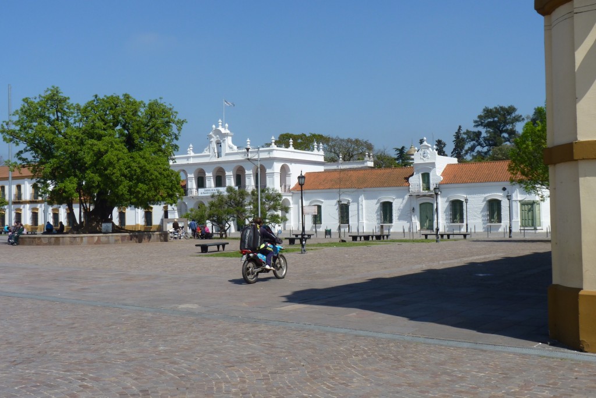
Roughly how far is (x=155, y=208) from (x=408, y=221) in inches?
1082

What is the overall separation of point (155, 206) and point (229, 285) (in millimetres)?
54685

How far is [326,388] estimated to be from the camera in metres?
5.83

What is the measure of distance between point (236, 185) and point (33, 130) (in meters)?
29.6

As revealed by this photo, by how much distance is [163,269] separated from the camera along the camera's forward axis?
1908cm

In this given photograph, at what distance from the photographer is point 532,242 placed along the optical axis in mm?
32031

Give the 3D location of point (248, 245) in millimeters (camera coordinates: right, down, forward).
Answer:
(-1145, 1078, 14773)

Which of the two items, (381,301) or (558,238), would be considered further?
(381,301)

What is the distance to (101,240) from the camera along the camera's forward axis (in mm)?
36219

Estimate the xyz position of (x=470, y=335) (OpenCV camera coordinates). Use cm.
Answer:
(221, 175, 823)

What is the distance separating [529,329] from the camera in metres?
8.56

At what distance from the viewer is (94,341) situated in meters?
8.20

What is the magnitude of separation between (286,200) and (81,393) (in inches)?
2193

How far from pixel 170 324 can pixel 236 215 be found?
3532 centimetres

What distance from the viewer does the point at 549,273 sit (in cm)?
1566

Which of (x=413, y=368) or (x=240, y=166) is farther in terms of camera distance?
(x=240, y=166)

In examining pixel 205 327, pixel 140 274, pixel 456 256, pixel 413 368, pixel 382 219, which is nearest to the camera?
pixel 413 368

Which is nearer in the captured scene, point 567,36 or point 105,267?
point 567,36

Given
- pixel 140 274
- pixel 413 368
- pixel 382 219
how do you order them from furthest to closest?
pixel 382 219, pixel 140 274, pixel 413 368

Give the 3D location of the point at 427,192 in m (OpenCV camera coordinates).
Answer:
(10.67, -0.50, 52.91)

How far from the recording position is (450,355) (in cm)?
714

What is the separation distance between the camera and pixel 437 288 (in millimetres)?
13211

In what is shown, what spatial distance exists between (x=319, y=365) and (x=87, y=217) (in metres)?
36.3
